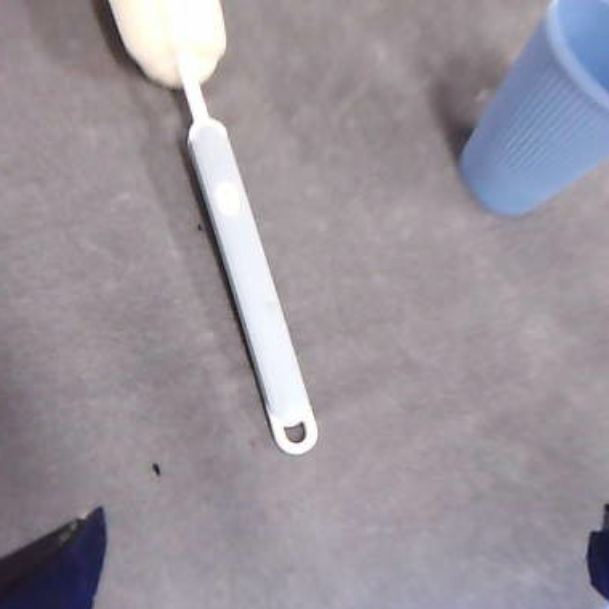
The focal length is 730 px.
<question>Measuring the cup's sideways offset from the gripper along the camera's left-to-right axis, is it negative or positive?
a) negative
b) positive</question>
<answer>b</answer>
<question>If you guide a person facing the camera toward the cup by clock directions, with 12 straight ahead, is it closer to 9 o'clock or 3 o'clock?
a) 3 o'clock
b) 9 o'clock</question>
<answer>b</answer>
